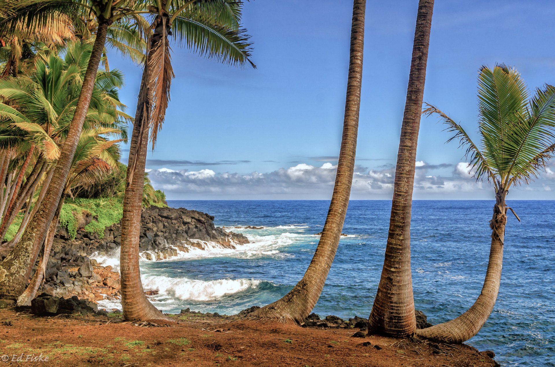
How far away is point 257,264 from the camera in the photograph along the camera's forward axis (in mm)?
26438

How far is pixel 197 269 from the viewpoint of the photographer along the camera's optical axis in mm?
23172

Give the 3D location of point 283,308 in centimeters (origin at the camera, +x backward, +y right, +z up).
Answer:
(-742, 12, -247)

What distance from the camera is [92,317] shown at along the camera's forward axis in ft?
26.6

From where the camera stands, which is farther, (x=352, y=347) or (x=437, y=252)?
(x=437, y=252)

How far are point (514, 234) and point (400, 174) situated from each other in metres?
51.4

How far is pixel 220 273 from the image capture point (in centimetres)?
2233

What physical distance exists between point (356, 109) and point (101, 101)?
10475mm

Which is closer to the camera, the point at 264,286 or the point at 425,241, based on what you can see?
the point at 264,286

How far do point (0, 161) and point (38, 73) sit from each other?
17.1 ft

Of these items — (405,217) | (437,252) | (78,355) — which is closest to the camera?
(78,355)

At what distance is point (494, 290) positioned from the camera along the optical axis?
784cm

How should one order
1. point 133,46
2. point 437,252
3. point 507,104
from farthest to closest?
point 437,252
point 133,46
point 507,104

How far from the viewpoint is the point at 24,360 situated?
486 cm

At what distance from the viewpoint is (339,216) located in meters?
7.66

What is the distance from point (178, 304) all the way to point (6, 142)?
28.1 feet

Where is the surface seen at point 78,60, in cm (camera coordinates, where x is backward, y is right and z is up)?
(-1443, -762, 471)

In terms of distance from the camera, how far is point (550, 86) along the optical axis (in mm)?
7805

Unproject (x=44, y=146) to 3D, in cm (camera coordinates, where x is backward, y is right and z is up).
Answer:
(-1017, -629, 100)

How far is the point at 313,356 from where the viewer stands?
17.4 feet

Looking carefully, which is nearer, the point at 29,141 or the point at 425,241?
the point at 29,141

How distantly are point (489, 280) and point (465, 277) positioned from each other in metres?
17.3

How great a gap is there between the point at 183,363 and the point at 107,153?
36.3ft
